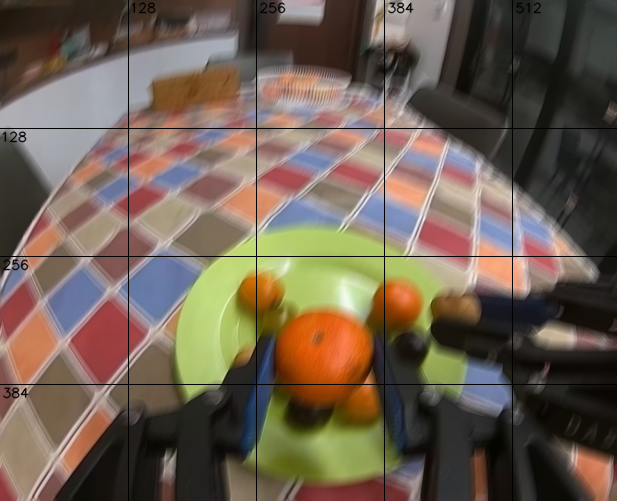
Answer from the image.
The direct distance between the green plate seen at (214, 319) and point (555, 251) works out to 18.7 inches.
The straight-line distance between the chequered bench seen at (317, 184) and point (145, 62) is 65.7 inches.
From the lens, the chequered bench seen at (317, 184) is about 15.1 inches away.
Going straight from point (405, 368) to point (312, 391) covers 1.3 inches.
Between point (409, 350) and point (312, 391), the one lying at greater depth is point (409, 350).
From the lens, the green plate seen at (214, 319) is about 8.1 inches away.
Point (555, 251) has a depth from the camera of 12.9 inches.
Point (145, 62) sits 48.7 inches from the camera.
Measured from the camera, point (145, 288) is 9.3 inches away.
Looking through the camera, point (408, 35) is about 64.6 inches away.
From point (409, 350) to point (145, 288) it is 9.2 inches.
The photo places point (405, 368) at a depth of 3.5 inches.
